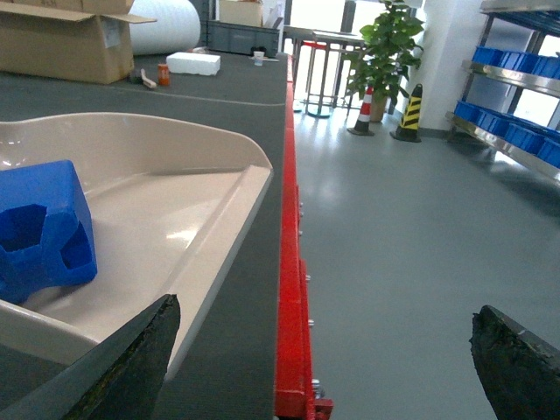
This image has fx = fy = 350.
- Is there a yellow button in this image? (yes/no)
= No.
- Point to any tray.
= 176,201
